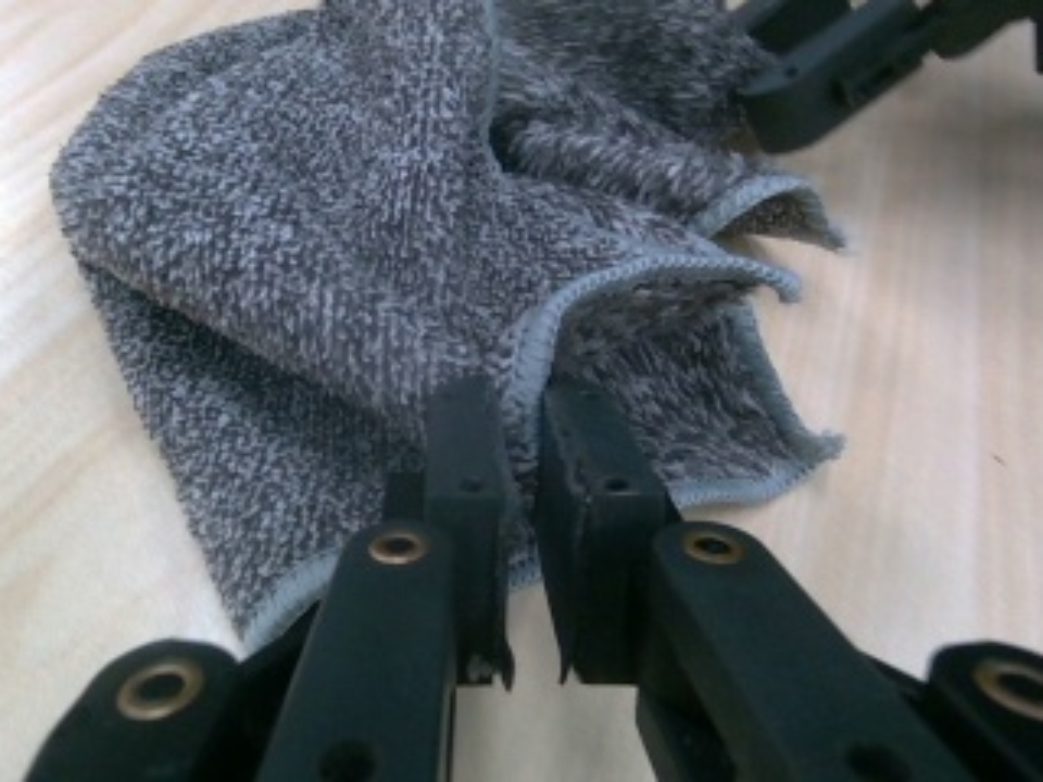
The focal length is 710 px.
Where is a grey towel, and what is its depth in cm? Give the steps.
Position in the image: (402, 193)
Endpoints: (125, 371), (791, 177)
Span in the image = √((791 - 125)² + (371 - 177)²) = 694 px
Physical span ≈ 14.0 cm
Distance = focal length · physical span / span in the image = 710 · 14.0 / 694 = 14.3 cm
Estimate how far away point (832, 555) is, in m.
0.137
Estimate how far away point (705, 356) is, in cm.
14.1
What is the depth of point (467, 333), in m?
0.115
